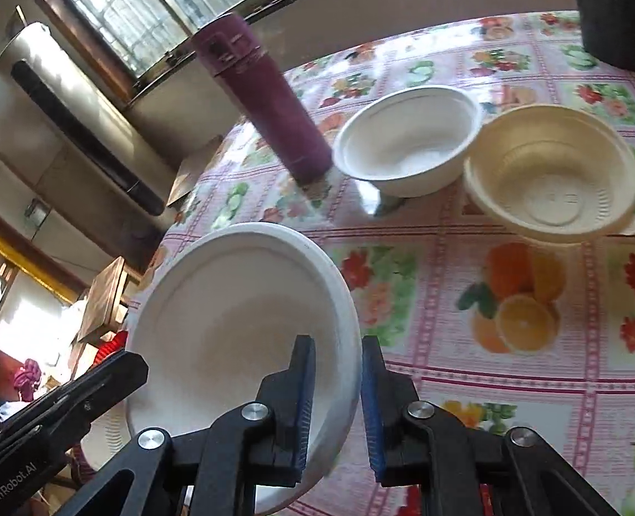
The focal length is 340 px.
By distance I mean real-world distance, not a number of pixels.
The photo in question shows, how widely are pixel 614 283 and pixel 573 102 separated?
0.766 feet

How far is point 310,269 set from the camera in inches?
5.50

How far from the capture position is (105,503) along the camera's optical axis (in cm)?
4.7

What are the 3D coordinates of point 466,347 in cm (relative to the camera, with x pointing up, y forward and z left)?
(-6.3, 21.8, -10.4)

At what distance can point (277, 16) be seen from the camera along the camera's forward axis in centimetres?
113.4

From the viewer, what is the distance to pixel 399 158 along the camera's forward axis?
14.11 inches

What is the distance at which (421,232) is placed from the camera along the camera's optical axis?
0.953ft

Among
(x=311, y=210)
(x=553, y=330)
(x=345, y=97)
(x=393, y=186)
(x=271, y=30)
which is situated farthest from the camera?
(x=271, y=30)

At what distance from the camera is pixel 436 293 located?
9.97 inches

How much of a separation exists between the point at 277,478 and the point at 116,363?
0.398 feet

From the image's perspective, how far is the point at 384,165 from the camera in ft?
1.18

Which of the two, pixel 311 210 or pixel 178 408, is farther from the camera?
pixel 311 210

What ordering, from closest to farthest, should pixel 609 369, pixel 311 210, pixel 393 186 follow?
1. pixel 609 369
2. pixel 393 186
3. pixel 311 210

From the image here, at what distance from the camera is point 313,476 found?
0.323 ft

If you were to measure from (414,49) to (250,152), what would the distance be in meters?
0.34

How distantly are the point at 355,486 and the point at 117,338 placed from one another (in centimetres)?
32.9

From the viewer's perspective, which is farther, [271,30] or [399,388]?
[271,30]

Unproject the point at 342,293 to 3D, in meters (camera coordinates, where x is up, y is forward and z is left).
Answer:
(-0.013, 0.122, -0.009)

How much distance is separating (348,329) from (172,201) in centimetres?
143.2

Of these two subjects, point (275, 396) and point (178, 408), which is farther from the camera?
point (178, 408)

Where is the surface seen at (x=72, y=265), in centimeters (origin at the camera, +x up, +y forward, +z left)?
(-4.6, 174.6, 154.1)

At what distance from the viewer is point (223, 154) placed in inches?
23.23

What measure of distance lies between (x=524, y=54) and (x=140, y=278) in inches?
63.06
